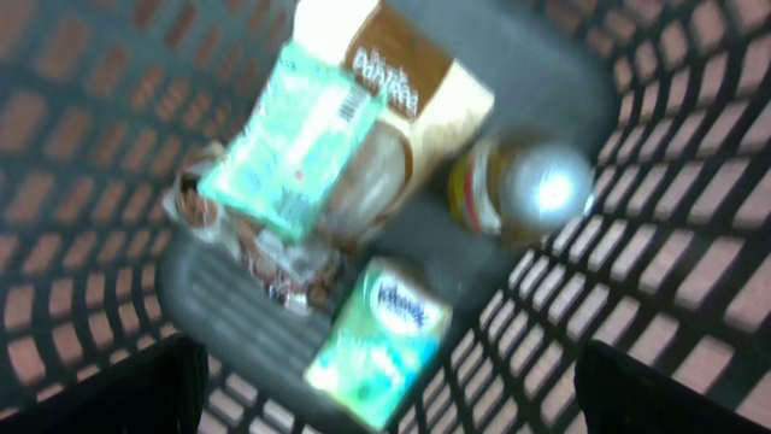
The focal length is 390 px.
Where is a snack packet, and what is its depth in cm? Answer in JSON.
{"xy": [271, 180], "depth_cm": 25.0}
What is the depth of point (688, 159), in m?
0.192
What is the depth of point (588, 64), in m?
0.290
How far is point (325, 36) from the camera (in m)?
0.270
